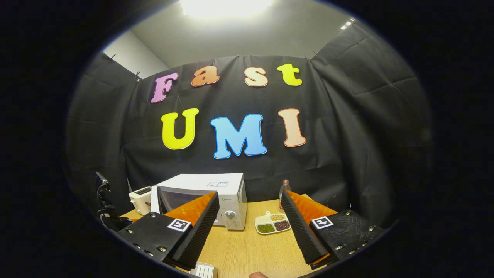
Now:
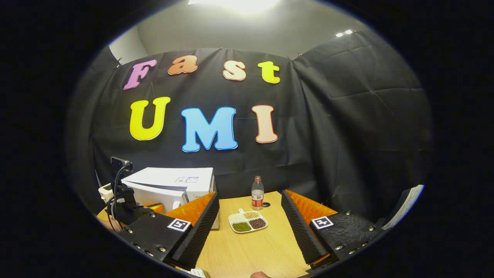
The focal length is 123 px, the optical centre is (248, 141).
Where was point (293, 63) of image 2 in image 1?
[311, 62]
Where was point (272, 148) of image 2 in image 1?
[301, 151]
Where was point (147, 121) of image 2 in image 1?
[178, 132]
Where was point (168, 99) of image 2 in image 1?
[196, 110]
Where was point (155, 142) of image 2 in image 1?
[188, 151]
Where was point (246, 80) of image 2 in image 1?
[268, 86]
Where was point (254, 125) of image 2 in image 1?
[281, 130]
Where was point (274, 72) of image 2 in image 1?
[295, 74]
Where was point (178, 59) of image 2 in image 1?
[199, 70]
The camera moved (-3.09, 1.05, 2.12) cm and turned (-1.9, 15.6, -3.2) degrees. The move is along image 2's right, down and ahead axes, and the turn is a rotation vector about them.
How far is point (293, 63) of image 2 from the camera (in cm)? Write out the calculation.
Same point in image 1: (311, 62)
Lens distortion: too large to triangulate
Depth by eye ~ 92.2 cm
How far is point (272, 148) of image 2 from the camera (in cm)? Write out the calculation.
Same point in image 1: (301, 151)
Lens distortion: small
Corrected for the turn = (301, 151) rotated by (1.9, -15.6, 3.2) degrees = (264, 148)
Disparity in x = 264 - 272 = -8 px, too small to triangulate
Depth by eye ~ 82.7 cm
